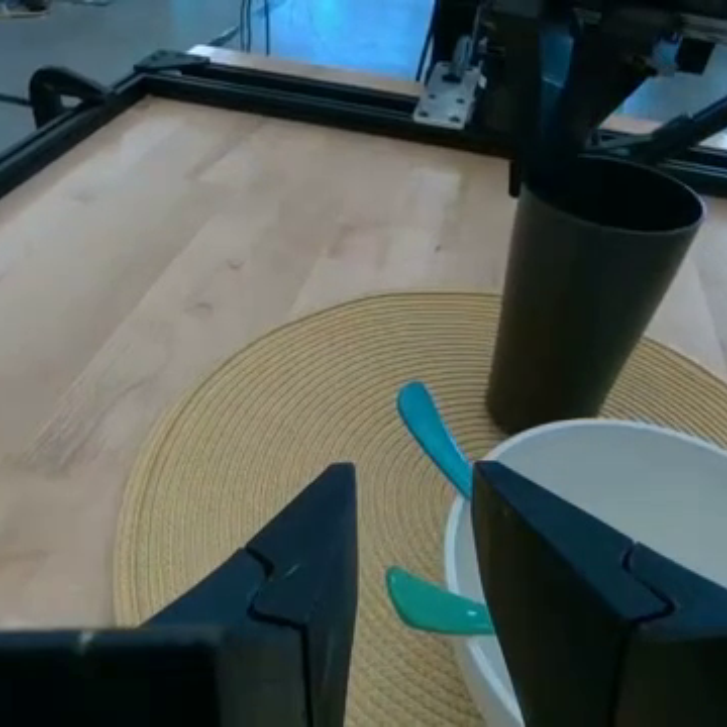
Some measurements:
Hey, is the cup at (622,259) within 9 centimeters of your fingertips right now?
no
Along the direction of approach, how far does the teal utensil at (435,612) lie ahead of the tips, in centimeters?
5.3 centimeters more.
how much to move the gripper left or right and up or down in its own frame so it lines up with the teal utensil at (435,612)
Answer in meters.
Move 0.014 meters to the right and 0.072 meters down.
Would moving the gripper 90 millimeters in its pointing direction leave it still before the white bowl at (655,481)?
yes
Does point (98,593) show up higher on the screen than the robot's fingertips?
No.
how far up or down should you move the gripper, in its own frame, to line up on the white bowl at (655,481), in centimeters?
The up/down offset of the white bowl at (655,481) from the tool axis, in the gripper's own frame, is 7.8 centimeters down.
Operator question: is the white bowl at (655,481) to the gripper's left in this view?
no
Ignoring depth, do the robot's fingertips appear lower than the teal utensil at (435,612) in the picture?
No.
